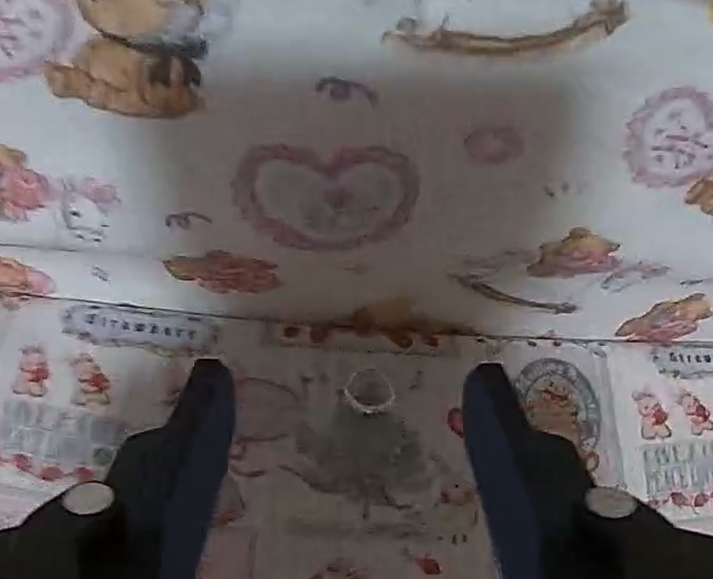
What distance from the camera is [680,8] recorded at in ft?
0.300

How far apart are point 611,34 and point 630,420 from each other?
0.388 feet

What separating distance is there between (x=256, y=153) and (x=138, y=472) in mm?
64

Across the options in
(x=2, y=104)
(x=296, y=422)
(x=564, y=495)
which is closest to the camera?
(x=564, y=495)

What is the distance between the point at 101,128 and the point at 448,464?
11.6cm

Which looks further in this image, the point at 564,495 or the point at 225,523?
the point at 225,523

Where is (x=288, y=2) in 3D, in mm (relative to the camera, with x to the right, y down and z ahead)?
(-11, -44, 93)

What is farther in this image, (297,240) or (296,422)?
(296,422)

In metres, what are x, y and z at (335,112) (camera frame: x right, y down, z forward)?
(-0.004, -0.031, 0.111)

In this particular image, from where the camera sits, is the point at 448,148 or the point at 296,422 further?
the point at 296,422

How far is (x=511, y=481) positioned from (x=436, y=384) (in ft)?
0.276

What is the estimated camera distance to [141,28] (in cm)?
9.6

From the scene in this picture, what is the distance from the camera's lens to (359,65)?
10.3cm

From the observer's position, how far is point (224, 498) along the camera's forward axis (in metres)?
0.150

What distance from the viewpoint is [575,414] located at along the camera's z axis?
0.571 feet

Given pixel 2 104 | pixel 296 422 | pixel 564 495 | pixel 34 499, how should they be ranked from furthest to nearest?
pixel 296 422 → pixel 34 499 → pixel 2 104 → pixel 564 495

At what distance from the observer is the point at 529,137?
115mm

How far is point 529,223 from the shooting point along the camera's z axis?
13.5cm

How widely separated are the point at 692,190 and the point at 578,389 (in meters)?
0.072

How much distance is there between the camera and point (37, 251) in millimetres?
153

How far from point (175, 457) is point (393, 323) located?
0.099 meters

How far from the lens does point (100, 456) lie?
14.9 cm

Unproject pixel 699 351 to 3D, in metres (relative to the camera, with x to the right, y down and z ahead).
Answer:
(0.112, 0.023, 0.190)
